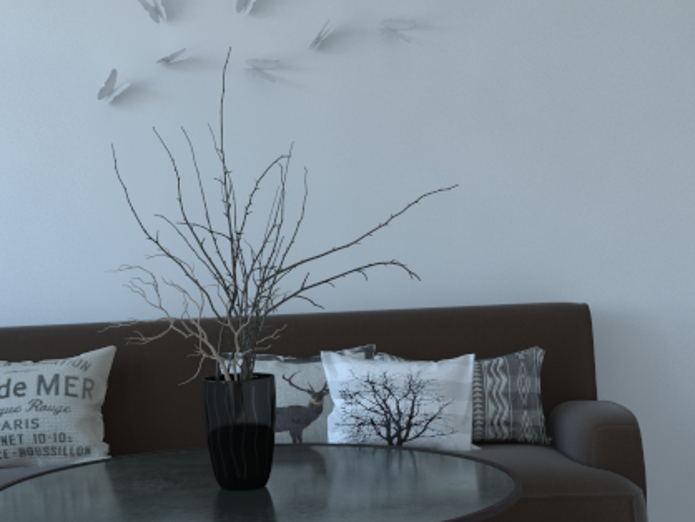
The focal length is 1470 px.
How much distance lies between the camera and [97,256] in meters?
4.78

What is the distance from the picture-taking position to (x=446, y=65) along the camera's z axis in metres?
4.83

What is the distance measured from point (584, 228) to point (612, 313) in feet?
0.96

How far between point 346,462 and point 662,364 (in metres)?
1.49

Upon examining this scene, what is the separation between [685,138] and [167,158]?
1680 millimetres

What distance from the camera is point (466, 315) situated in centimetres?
464

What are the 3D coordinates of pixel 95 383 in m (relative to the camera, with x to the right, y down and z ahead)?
(-0.76, 0.37, 4.40)

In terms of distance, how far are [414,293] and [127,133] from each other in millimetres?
1071

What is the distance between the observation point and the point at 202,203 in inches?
189

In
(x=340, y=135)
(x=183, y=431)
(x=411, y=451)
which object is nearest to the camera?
(x=411, y=451)

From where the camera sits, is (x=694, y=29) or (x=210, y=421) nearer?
(x=210, y=421)

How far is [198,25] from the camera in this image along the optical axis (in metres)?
4.78

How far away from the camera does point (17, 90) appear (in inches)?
187

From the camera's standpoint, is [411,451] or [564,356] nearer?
[411,451]

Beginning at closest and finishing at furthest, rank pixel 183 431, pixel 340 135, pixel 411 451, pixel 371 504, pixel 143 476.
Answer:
pixel 371 504, pixel 143 476, pixel 411 451, pixel 183 431, pixel 340 135

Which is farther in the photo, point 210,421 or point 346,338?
point 346,338

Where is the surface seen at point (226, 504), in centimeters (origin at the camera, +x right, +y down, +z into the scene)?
(-28, 56, 334)

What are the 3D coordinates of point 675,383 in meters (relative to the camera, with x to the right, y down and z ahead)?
(1.07, 0.40, 4.91)

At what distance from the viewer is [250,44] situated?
15.7 ft

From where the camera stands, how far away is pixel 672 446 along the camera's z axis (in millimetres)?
4918

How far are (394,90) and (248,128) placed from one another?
0.49m

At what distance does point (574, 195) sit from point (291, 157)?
0.93 metres

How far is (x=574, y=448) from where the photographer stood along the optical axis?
13.8 ft
